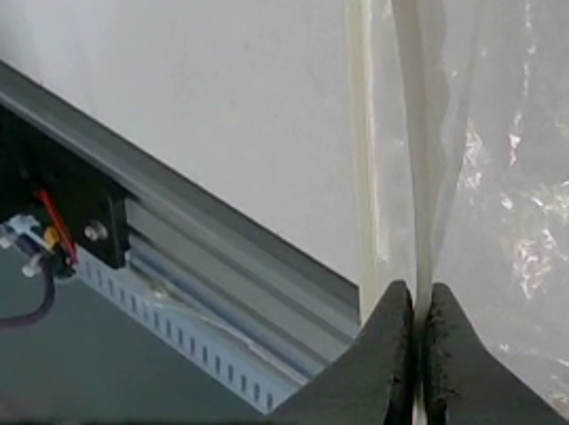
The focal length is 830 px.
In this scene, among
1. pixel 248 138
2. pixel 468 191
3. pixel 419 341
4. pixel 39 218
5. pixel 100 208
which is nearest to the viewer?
pixel 419 341

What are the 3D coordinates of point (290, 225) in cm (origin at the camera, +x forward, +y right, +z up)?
(41.3, 0.4, -0.6)

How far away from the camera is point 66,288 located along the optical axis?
0.638 m

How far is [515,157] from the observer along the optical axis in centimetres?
30.5

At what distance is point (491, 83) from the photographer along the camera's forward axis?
0.976 ft

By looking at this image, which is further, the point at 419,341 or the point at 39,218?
the point at 39,218

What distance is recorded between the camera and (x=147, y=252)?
1.715 ft

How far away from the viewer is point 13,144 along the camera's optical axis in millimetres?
540

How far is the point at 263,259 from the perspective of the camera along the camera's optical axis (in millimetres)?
443

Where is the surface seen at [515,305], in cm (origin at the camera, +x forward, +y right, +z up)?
(33.6, 9.6, -3.9)

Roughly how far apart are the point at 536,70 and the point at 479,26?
26 mm

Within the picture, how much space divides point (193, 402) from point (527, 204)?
35.3 cm

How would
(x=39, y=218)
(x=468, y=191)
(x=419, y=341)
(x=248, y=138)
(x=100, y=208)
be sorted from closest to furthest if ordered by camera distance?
(x=419, y=341), (x=468, y=191), (x=248, y=138), (x=100, y=208), (x=39, y=218)

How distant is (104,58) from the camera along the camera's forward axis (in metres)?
0.447

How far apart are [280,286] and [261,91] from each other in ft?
0.383

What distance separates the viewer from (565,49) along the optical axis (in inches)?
10.65

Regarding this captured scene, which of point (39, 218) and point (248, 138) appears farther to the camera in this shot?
point (39, 218)

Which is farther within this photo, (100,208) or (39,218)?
(39,218)

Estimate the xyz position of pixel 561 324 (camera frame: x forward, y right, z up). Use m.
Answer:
(0.327, 0.113, -0.046)

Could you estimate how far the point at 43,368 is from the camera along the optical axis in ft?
2.529

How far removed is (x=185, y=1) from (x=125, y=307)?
26.4 cm

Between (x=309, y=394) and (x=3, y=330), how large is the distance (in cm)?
74.7

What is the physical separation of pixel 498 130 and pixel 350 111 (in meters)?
0.065
